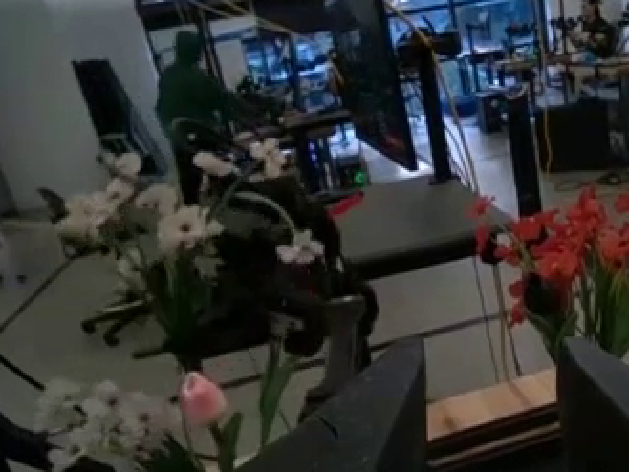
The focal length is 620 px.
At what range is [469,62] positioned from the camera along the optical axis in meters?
5.54

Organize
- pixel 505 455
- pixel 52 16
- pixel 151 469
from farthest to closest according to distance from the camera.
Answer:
pixel 52 16 → pixel 505 455 → pixel 151 469

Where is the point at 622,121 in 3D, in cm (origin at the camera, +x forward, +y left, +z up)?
(467.3, -245.7, 93.2)

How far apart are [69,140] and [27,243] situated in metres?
0.98

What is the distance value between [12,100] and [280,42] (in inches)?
96.57

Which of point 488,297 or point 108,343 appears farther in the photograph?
point 108,343

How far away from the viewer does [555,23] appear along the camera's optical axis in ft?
17.35

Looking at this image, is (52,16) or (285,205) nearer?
(285,205)

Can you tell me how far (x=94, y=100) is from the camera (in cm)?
608.6

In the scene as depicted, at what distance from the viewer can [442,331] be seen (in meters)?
2.93

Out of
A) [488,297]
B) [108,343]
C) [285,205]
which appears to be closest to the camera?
[285,205]

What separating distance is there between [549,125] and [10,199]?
4.82 meters

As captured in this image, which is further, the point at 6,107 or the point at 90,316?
the point at 6,107

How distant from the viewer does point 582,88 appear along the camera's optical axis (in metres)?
4.98

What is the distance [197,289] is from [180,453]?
0.451ft

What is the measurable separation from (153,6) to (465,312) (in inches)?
166.22

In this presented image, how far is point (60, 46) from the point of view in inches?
233.99

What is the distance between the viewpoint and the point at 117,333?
3832mm

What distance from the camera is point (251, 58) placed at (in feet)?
17.87

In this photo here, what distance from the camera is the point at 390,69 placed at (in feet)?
3.80

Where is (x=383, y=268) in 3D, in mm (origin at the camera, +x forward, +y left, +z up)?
(1194, -134, -62)

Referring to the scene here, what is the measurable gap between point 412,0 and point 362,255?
492.7 cm

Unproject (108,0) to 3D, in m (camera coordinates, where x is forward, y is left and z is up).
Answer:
(5.909, 1.741, 2.037)
